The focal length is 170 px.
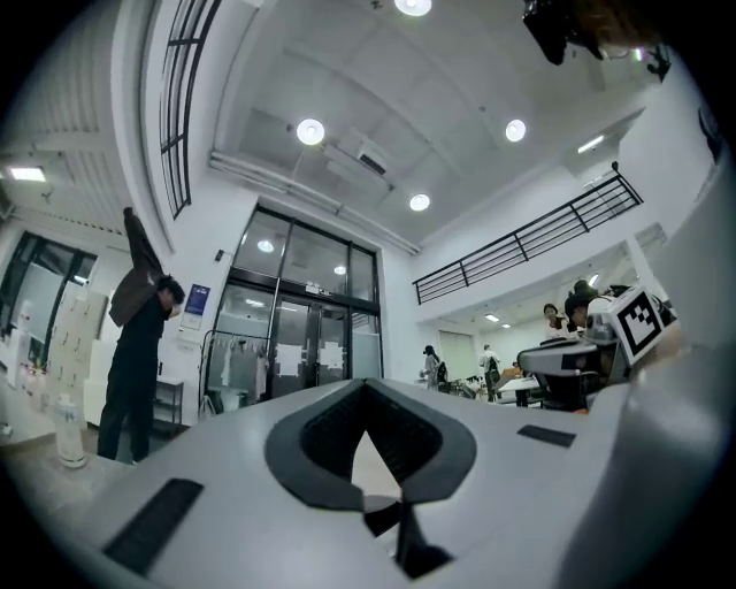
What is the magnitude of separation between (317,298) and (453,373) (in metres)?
4.087

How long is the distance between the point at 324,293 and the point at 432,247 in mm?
3183

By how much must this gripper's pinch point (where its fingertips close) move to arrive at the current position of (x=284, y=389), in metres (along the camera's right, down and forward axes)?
(-1.283, 1.416, 2.254)

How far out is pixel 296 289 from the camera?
303.5 cm

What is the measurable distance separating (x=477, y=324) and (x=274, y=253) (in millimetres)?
5426

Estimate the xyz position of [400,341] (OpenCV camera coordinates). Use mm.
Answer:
(779, 1044, 3829)

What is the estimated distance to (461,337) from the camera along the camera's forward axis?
4.956 m

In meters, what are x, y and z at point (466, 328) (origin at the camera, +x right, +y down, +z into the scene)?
(2.915, 0.970, 4.615)

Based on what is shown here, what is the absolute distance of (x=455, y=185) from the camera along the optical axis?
133.34 inches

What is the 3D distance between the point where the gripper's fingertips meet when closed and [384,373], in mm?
3824

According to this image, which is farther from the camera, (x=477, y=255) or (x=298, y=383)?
(x=477, y=255)

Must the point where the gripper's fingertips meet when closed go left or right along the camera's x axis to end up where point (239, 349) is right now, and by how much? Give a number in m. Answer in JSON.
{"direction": "left", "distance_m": 1.843}

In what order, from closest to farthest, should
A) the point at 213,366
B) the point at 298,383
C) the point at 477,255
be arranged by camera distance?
the point at 213,366
the point at 298,383
the point at 477,255

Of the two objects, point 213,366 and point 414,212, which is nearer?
point 213,366

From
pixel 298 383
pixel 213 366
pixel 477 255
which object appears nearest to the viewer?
pixel 213 366

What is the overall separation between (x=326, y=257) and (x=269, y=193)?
1836mm

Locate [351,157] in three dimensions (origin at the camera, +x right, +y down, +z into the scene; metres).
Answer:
(-0.300, -2.741, 2.890)

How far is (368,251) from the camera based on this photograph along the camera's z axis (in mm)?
4713

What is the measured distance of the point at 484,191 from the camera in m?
3.382

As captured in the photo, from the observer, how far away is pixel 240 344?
215.3 cm

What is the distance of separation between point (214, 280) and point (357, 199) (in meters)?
3.398

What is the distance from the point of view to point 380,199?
3.850m

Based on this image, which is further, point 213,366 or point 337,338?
point 337,338

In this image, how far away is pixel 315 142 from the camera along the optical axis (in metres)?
2.396

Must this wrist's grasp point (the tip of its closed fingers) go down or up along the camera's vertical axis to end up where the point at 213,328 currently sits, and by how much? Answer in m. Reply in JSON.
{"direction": "down", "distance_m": 0.405}

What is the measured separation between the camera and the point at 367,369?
3.418m

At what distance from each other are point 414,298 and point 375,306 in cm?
123.4
